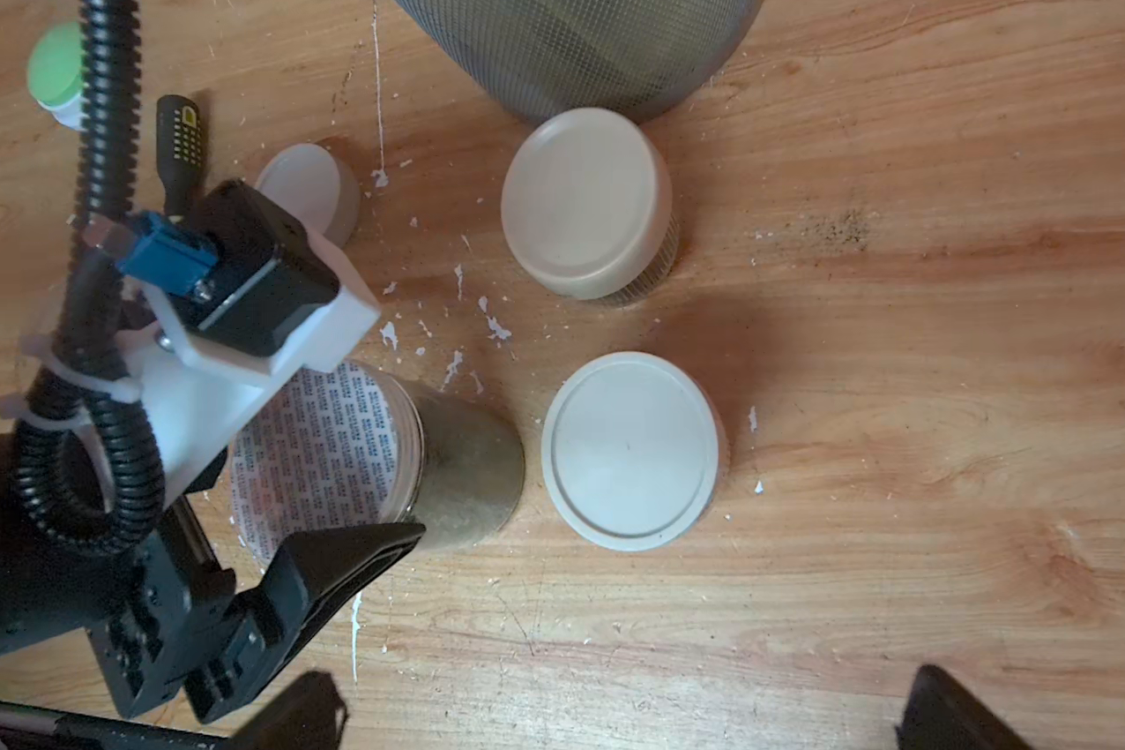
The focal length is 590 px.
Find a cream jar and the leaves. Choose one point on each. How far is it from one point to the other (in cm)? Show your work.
Cream jar: at (627, 453), depth ≈ 25.5 cm
Leaves: at (472, 469), depth ≈ 28.0 cm
Offset in the image plane ≈ 7.4 cm
Depth offset = 28.0 − 25.5 = 2.5 cm
Straight-line distance = √(offset in the image plane² + depth offset²) = √(7.4² + 2.5²) = 7.8 cm
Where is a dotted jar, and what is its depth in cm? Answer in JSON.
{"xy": [324, 453], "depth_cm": 23.7}
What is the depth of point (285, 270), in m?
0.16
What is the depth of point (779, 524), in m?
0.30
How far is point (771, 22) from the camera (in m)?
0.35
